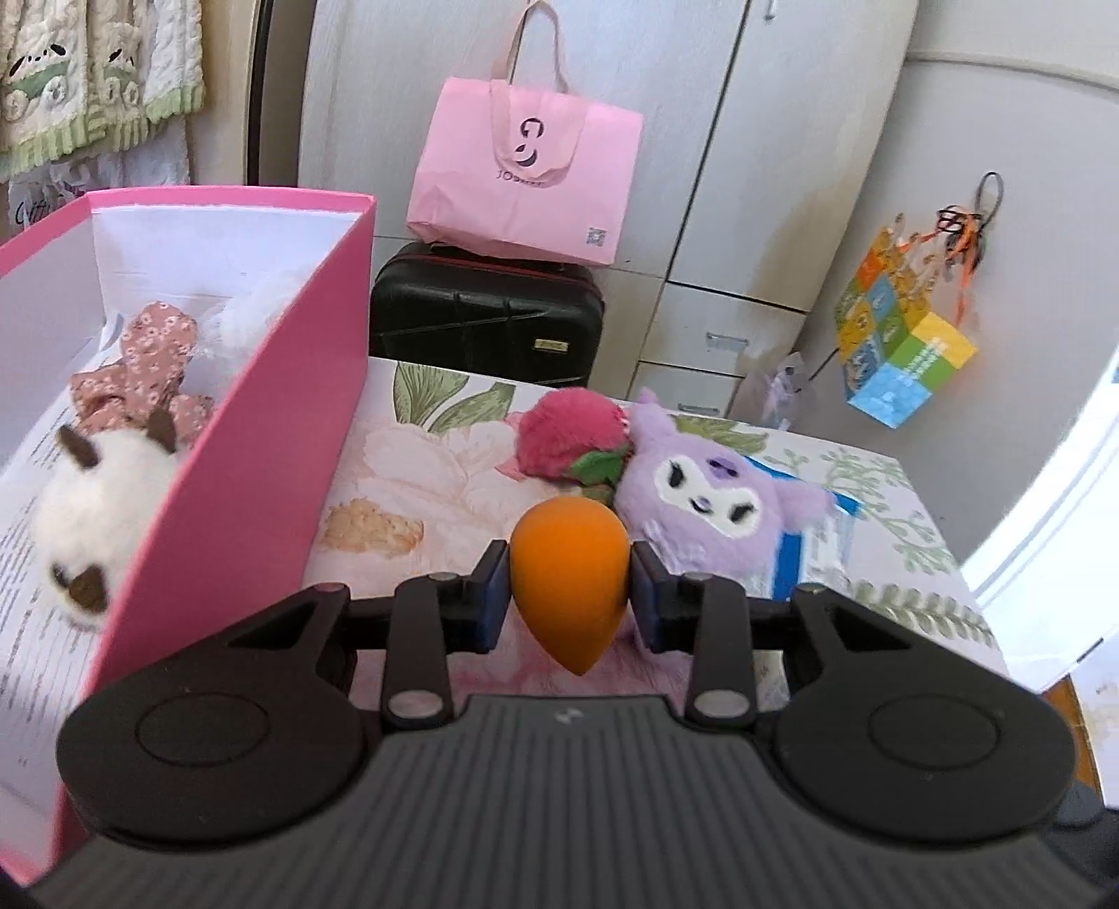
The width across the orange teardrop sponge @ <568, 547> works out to 31 millimeters.
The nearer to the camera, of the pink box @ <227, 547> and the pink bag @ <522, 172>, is the pink box.
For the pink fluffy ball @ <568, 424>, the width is 33 millimeters.
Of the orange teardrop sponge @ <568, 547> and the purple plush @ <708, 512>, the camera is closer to the orange teardrop sponge.
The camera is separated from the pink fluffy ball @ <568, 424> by 235 millimeters.
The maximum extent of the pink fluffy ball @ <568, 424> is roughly 57 millimeters.
